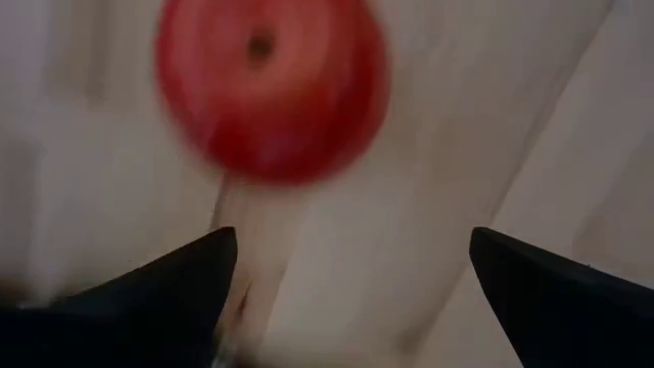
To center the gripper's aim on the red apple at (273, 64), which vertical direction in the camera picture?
Up, in its own frame.
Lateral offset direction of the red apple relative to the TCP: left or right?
It's left for the red apple.
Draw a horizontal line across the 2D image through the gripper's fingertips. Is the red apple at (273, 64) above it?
Yes.
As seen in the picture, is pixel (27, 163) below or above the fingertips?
In the picture, pixel (27, 163) is above the fingertips.
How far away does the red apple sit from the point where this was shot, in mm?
Maybe 149mm.
